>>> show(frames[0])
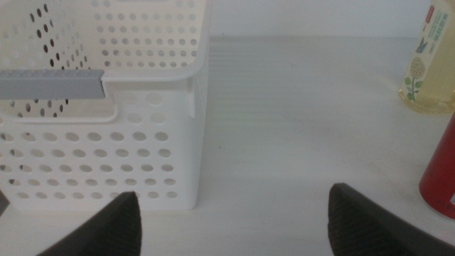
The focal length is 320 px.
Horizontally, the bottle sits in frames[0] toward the right.
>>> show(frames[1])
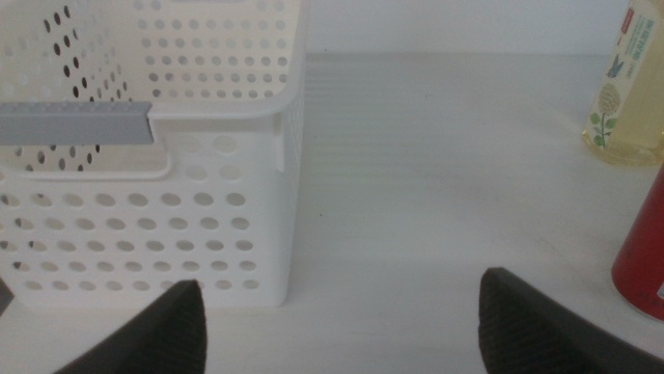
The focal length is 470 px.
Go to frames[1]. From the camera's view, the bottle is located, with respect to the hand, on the right.
